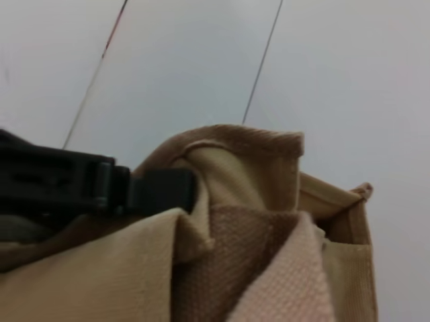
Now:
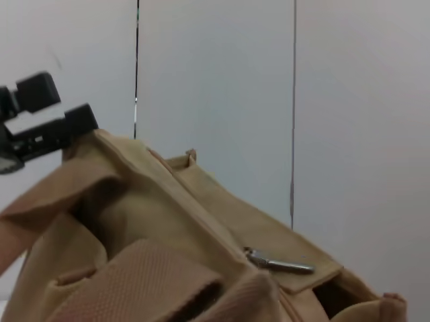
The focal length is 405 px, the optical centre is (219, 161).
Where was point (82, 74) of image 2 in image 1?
[30, 91]
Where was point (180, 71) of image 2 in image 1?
[129, 123]
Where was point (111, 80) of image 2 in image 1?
[57, 106]
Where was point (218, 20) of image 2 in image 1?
[181, 93]
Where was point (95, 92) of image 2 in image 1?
[36, 112]
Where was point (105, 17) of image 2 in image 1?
[74, 48]
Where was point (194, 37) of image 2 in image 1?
[154, 99]
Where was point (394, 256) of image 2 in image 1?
out of view
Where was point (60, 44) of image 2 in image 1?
[20, 56]
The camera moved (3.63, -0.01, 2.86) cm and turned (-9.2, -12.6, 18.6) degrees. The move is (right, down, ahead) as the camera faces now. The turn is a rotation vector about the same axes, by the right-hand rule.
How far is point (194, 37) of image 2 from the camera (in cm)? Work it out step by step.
Same point in image 1: (154, 99)
Lens distortion: small
With the camera's turn undone = (154, 99) rotated by (9.2, 12.6, -18.6) degrees = (214, 43)
Parallax in x = 214 - 194 = 20 px
Pixels from centre = 214 - 219 = -5 px
Depth = (focal length × move right - pixels from centre × move ahead) / parallax = (405 × 3.63 - (-5) × 2.86) / 20 = (1470.15 - (-14.3)) / 20 = 1484.45 / 20 = 74.2 cm
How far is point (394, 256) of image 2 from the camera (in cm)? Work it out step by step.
Same point in image 1: out of view, so can't triangulate
Depth by eye ≈ 46.2 cm
